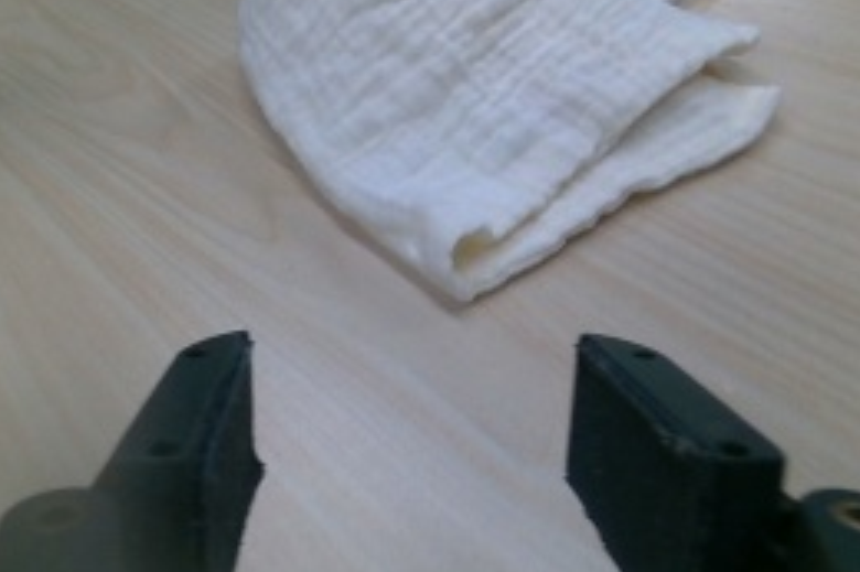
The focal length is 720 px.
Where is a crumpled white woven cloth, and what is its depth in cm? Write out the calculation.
Pixel: (494, 104)
Opposite edges: (272, 125), (765, 125)
Size in pixels = 765 − 272 = 493 px
True size ≈ 15.5 cm
Distance from the camera = focal length × true size / size in pixels = 720 × 15.5 / 493 = 22.6 cm
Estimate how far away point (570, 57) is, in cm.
22.4
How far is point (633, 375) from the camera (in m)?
0.089
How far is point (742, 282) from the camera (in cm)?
18.8
